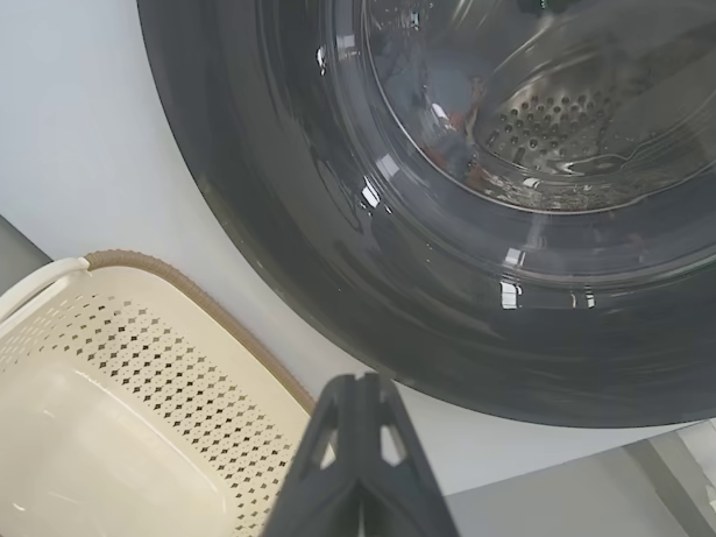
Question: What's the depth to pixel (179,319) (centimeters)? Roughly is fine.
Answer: 45 centimeters

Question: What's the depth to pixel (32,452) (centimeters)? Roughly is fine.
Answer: 43 centimeters

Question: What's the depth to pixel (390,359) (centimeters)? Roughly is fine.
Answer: 38 centimeters

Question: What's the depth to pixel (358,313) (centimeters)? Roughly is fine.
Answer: 37 centimeters

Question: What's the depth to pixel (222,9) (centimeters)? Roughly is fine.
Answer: 30 centimeters

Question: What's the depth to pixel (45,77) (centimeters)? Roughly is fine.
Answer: 38 centimeters

